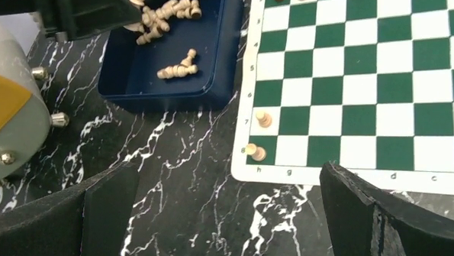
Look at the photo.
What's the remaining forward stroke to the blue rectangular tray at pixel 136,81 (centimetres)? A rough figure will do. Answer in JSON.

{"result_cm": 31}

Tell me whether the blue rectangular tray at pixel 136,81 is left or right of the end effector. Answer in JSON.

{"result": "left"}

Fingertips to the small cream pawn at pixel 255,150: how far (centimetres)? A rough figure will do. Answer in JSON.

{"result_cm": 23}

